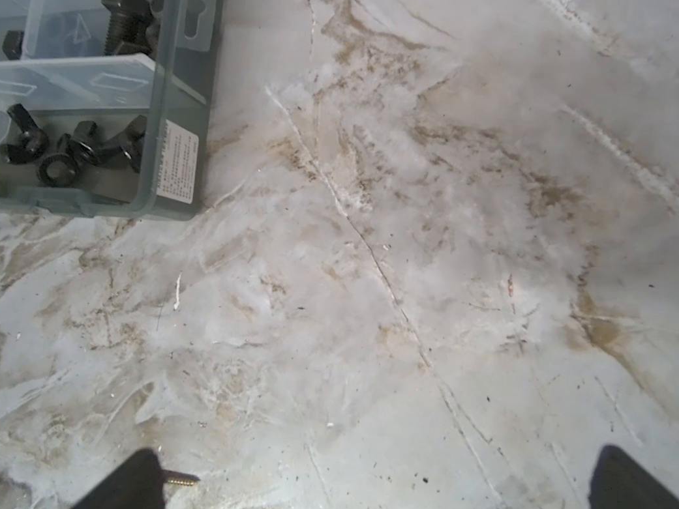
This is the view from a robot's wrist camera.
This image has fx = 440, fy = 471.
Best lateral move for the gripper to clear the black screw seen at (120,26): right.
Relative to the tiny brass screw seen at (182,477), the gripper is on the right.
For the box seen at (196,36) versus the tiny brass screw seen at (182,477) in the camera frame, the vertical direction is up.
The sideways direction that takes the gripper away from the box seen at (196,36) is right.
